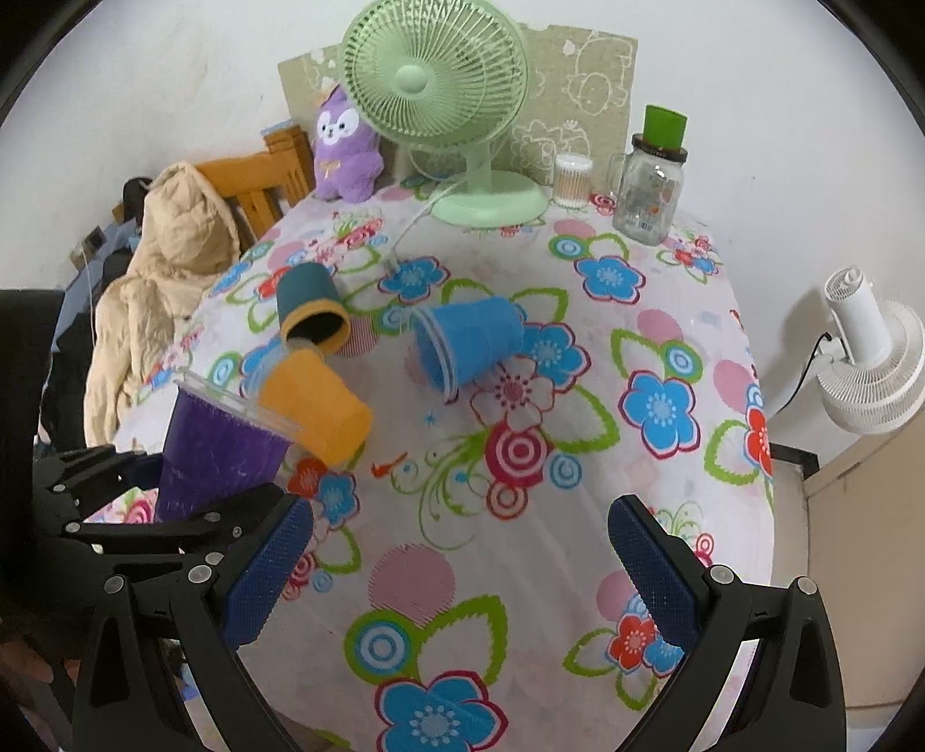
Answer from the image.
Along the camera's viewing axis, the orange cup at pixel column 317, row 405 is 22.9 centimetres out.
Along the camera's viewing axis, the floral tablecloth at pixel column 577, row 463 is 24.9 centimetres out.
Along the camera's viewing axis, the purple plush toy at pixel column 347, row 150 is 43.8 centimetres out.
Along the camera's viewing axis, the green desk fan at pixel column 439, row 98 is 26.0 centimetres out.
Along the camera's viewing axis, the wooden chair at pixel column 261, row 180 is 55.6 centimetres out.
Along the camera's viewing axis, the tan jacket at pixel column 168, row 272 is 54.5 centimetres out.
